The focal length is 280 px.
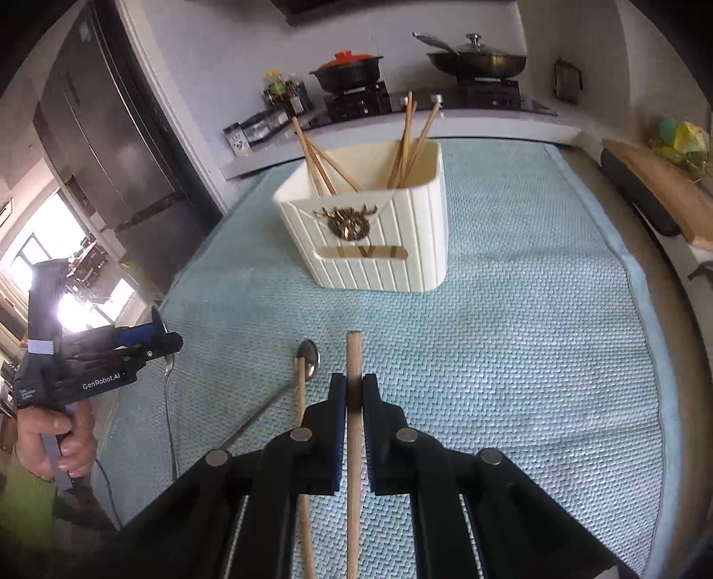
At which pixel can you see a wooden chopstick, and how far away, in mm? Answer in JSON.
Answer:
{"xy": [354, 356], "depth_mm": 125}

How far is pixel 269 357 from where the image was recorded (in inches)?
11.50

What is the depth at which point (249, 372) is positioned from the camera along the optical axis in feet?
0.94

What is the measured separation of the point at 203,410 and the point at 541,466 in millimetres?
344

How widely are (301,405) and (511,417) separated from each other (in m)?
0.18

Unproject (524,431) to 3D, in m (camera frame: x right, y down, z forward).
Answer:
(0.140, 0.100, 0.174)

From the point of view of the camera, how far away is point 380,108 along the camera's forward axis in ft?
2.13

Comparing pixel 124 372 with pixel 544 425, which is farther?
pixel 544 425

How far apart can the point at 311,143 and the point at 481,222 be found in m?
0.24

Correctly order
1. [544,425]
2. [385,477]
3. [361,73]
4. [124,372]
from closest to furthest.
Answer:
[385,477]
[124,372]
[544,425]
[361,73]

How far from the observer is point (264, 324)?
326 millimetres

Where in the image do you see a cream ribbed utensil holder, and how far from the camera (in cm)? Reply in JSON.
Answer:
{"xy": [379, 232], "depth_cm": 23.4}

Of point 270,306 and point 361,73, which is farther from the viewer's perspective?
point 361,73

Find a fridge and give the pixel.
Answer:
(106, 133)

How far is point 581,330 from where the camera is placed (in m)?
0.20

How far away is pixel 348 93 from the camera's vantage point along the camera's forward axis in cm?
69.2

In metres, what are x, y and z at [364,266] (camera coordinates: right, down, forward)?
(0.012, -0.042, 0.277)

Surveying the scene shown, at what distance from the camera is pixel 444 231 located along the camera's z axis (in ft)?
0.81

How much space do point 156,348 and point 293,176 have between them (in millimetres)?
226

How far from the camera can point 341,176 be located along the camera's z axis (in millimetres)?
307
